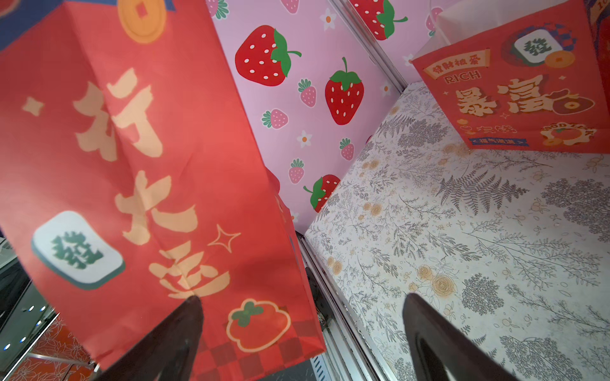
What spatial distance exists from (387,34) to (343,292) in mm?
792

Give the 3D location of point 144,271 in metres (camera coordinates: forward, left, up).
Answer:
(0.118, 0.087, -0.043)

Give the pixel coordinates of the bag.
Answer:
(132, 165)

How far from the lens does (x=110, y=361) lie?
0.122m

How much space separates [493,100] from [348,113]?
1.740ft

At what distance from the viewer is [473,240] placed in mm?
416

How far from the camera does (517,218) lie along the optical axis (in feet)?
1.254

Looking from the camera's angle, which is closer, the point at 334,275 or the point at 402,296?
the point at 402,296

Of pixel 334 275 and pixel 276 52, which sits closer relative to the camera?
pixel 334 275

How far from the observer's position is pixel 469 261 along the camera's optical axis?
405 millimetres

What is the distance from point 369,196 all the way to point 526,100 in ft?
1.352

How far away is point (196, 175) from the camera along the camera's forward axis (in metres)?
0.108

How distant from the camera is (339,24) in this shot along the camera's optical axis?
2.501ft

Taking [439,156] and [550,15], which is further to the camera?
[439,156]

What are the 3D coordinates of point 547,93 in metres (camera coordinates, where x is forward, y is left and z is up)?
(0.314, -0.363, 0.128)

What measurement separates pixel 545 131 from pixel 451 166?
0.576 ft

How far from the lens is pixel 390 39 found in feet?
2.429

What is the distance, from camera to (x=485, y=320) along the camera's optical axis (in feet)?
1.140
